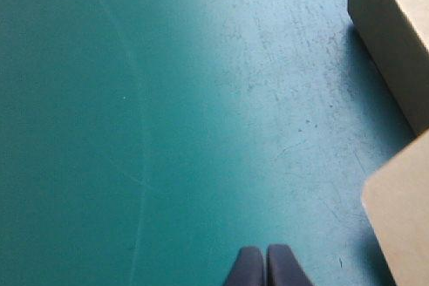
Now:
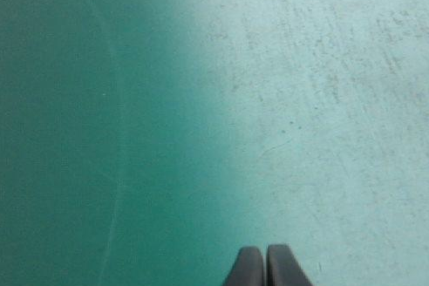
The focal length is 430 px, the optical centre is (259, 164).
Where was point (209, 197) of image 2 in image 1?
[231, 196]
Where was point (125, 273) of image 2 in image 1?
[155, 271]
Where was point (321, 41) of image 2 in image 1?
[334, 38]
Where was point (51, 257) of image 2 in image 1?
[84, 257]
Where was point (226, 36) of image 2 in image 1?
[240, 35]
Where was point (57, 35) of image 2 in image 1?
[75, 38]
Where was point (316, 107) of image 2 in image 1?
[331, 105]
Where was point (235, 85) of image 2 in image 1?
[251, 85]
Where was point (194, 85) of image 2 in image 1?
[211, 85]
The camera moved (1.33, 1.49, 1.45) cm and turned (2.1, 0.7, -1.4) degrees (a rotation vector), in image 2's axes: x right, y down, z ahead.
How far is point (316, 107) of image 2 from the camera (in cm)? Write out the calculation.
In image 1: (331, 105)
Lens distortion: small
Without the rotation = (331, 105) rotated by (-2.1, -0.7, 1.4) degrees = (327, 123)
Parallax in y = 123 - 107 = 16 px
Pixels from centre = 123 - 164 = -41 px
Depth = (focal length · move down - pixels from centre · move ahead) / parallax = (430 · 1.49 - (-41) · 1.45) / 16 = (640.7 - (-59.45)) / 16 = 700.15 / 16 = 43.8 cm
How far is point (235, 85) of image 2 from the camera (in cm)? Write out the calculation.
In image 1: (251, 85)
Lens distortion: small
Without the rotation = (251, 85) rotated by (-2.1, -0.7, 1.4) degrees = (248, 101)
Parallax in y = 101 - 85 = 16 px
Pixels from centre = 101 - 164 = -63 px
Depth = (focal length · move down - pixels from centre · move ahead) / parallax = (430 · 1.49 - (-63) · 1.45) / 16 = (640.7 - (-91.35)) / 16 = 732.05 / 16 = 45.8 cm
